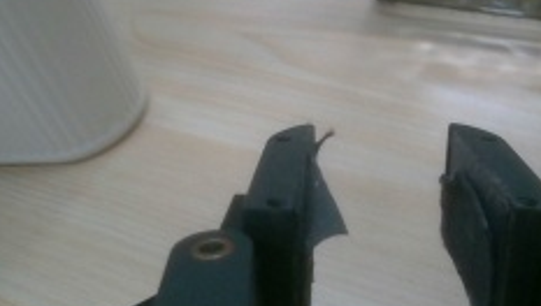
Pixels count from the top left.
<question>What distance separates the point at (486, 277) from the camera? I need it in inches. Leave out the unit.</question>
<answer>3.0</answer>
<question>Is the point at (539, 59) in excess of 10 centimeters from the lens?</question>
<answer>Yes</answer>
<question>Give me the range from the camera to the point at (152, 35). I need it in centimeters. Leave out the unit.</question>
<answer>27.7</answer>
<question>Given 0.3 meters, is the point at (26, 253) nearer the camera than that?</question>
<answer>Yes</answer>
